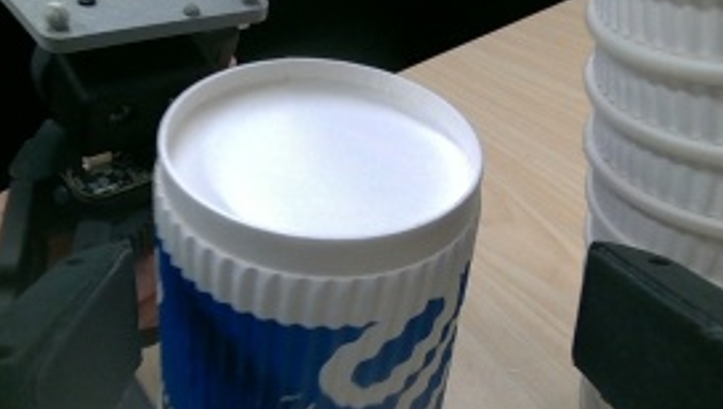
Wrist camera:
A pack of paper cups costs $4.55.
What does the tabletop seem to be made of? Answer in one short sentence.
It seems to be made of light-coloured wood.

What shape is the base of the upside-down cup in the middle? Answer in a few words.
Round, like a circle

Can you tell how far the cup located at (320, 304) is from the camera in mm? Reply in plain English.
It's 94 mm away.

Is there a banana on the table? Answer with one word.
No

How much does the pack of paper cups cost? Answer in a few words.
$4.55

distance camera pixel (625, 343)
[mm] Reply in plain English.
87 mm.

